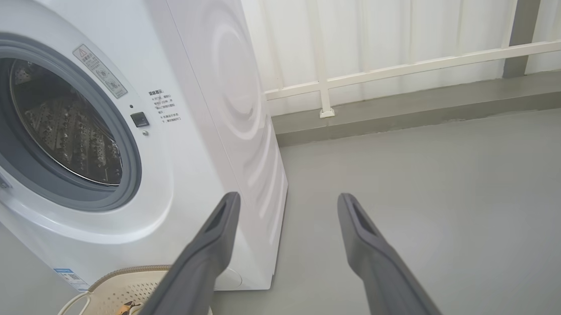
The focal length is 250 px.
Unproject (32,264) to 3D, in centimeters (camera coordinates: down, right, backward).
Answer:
(41.3, -96.1, -88.5)

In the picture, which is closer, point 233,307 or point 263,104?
point 233,307

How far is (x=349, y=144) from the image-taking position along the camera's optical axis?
3.704 feet

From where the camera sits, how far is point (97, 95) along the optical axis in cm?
37.6

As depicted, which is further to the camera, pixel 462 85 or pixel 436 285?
pixel 462 85

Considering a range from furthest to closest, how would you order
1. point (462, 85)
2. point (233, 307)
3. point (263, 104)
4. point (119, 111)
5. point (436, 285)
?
point (462, 85), point (263, 104), point (233, 307), point (436, 285), point (119, 111)

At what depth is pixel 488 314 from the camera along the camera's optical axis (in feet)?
1.416

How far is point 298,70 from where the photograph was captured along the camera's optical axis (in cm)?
124.3

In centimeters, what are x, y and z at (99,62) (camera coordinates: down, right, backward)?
(-13.3, -25.4, -35.2)

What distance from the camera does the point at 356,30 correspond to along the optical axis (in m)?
1.126

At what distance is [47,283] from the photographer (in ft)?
2.544

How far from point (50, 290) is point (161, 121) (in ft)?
2.780

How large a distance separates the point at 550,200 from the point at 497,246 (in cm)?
23.9

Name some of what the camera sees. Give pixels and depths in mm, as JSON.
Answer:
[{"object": "white railing", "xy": [413, 65], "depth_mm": 1131}]

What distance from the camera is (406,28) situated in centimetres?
109.0

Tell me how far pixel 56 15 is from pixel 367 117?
1079 millimetres

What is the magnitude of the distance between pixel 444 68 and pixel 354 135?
55.3 cm

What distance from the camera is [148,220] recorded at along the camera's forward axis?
501mm
